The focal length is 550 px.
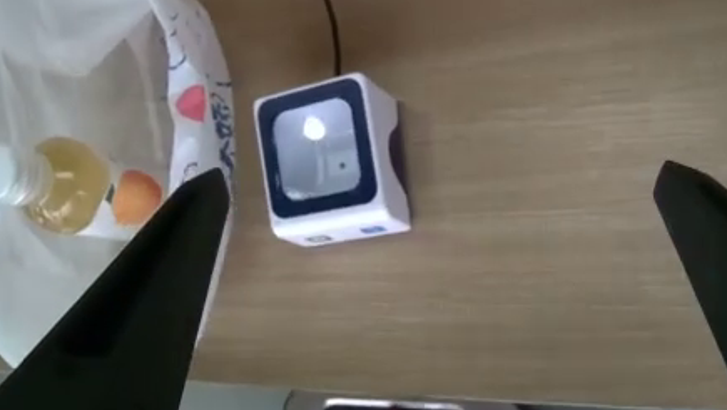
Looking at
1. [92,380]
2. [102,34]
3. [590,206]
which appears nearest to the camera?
[92,380]

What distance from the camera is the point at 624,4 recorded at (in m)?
0.382

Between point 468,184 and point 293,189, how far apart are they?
13.0cm

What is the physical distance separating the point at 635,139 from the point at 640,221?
0.057 metres

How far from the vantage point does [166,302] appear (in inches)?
3.69

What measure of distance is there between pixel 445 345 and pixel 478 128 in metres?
0.164

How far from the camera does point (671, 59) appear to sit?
365 mm

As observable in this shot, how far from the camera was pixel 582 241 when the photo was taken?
37.0 cm

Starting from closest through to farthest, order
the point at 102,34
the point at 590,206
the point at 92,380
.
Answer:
1. the point at 92,380
2. the point at 590,206
3. the point at 102,34

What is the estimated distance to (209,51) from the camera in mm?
458

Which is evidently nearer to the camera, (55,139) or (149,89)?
(55,139)

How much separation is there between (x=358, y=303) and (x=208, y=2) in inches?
12.72

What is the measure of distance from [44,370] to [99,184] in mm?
337

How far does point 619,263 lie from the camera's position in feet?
1.179

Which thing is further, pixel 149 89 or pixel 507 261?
pixel 149 89

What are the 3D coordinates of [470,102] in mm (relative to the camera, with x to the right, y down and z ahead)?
(82, -78, 417)

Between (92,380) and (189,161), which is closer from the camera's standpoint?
(92,380)

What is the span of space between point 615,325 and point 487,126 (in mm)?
168

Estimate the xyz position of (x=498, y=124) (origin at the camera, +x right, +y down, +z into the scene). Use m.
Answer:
(0.101, -0.060, 0.406)

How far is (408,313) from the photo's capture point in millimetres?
411

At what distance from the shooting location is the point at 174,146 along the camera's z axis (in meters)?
0.384

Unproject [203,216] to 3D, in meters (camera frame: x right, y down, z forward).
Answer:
(-0.031, 0.002, 0.109)

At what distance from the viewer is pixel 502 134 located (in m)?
0.403
